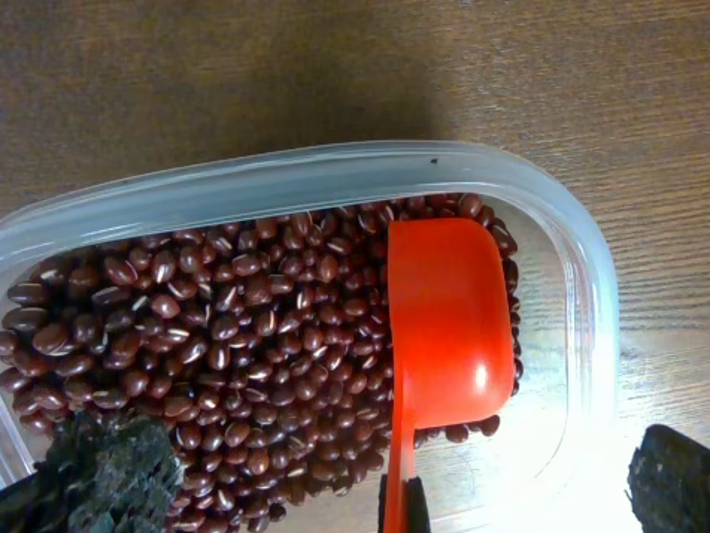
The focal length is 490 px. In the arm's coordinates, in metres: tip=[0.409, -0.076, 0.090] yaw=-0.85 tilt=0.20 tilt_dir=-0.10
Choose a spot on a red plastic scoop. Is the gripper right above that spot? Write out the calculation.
Red plastic scoop: pixel (454, 366)
Spot straight below the gripper: (384, 334)
Error right in the image ≈ 0.015 m
Error up in the image ≈ 0.002 m
Image right, in the arm's axes = (cos(yaw), sin(yaw)) = (cos(-0.85), sin(-0.85)) = (0.660, -0.751)
Image up, in the arm's axes = (-sin(yaw), cos(yaw)) = (0.751, 0.660)
Move = error right * image right + error up * image up = 0.015 * (0.660, -0.751) + 0.002 * (0.751, 0.660) = (0.011, -0.010) m
New position = tip + move = (0.409, -0.076) + (0.011, -0.010) = (0.420, -0.086) m
Distance to move = sqrt(0.011^2 + (-0.010)^2) = 0.015 m
Lined up (within 0.02 m)? 0.015 < 0.02, so yes
